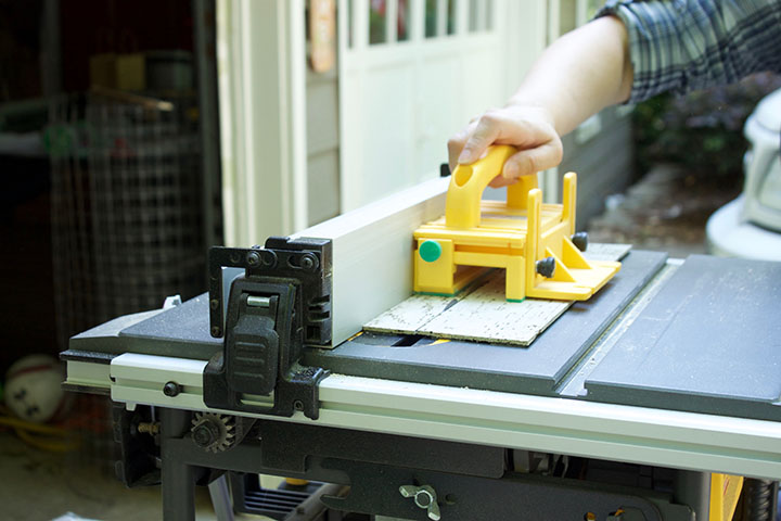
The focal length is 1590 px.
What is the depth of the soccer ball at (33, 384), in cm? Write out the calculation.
Opposite edges: (34, 354), (35, 423)
Real size ~ 12.1 cm
Size in the image = sqrt((35 - 34)**2 + (423 - 354)**2) = 69 px
Depth = focal length * real size / size in the image = 1590 * 12.1 / 69 = 278.8 cm
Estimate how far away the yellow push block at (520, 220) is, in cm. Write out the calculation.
Opposite edges: (412, 265), (621, 265)
Real size ~ 18.6 cm
Size in the image = 621 - 412 = 209 px
Depth = focal length * real size / size in the image = 1590 * 18.6 / 209 = 141.5 cm
